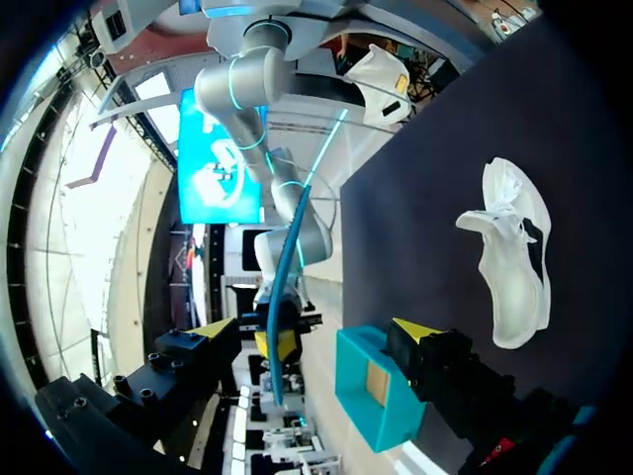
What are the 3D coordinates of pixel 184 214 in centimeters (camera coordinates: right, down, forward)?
(-101.0, -21.9, 139.4)

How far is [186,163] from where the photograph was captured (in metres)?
1.24

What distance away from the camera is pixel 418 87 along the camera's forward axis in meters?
1.15

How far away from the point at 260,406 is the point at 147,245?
234.11 inches

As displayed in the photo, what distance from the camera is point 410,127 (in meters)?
0.50

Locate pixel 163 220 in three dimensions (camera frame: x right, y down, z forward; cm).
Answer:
(-430.9, -63.7, 483.8)

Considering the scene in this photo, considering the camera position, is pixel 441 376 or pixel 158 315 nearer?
pixel 441 376

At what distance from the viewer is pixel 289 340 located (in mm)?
228

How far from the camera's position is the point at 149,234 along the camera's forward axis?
14.352 ft

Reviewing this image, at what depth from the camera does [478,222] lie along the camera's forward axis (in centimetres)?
19.9

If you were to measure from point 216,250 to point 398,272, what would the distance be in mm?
6084

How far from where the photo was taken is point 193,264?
18.188 ft

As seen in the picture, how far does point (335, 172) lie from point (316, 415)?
5.97 metres

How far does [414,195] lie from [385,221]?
0.554ft

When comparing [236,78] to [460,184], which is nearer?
[236,78]

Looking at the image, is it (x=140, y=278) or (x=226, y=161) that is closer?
(x=226, y=161)

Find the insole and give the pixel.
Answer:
[277, 291]

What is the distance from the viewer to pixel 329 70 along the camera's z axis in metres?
1.43
